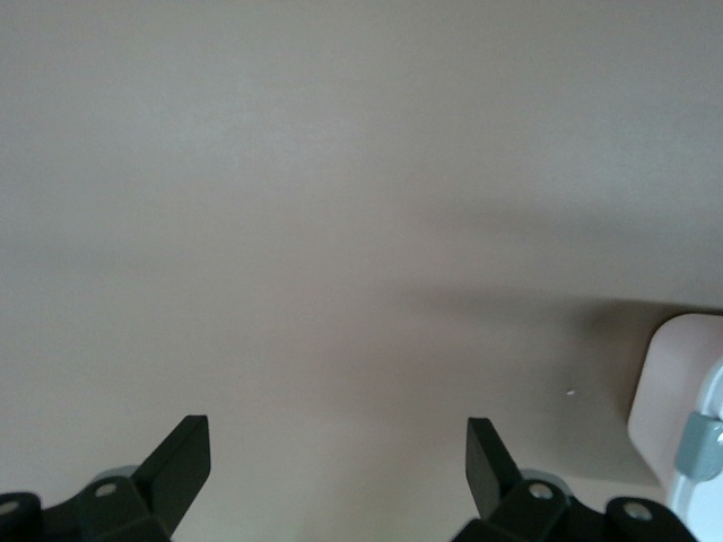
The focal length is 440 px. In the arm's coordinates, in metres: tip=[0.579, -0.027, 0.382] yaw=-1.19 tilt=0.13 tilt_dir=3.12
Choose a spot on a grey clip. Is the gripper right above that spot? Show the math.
Grey clip: at (698, 460)
Where the gripper would land: (371, 263)
Gap right in the image ≈ 0.309 m
Gap up in the image ≈ -0.162 m
Image right, in the arm's axes = (cos(yaw), sin(yaw)) = (cos(-1.19), sin(-1.19)) = (0.372, -0.928)
Image up, in the arm's axes = (-sin(yaw), cos(yaw)) = (0.928, 0.372)
Move = gap right × image right + gap up × image up = 0.309 × (0.372, -0.928) + (-0.162) × (0.928, 0.372) = (-0.035, -0.347) m
New position = tip + move = (0.579, -0.027) + (-0.035, -0.347) = (0.544, -0.374) m
Distance to move = √((-0.035)² + (-0.347)²) = 0.349 m
Lined up (within 0.02 m)? 0.349 ≥ 0.02, so no
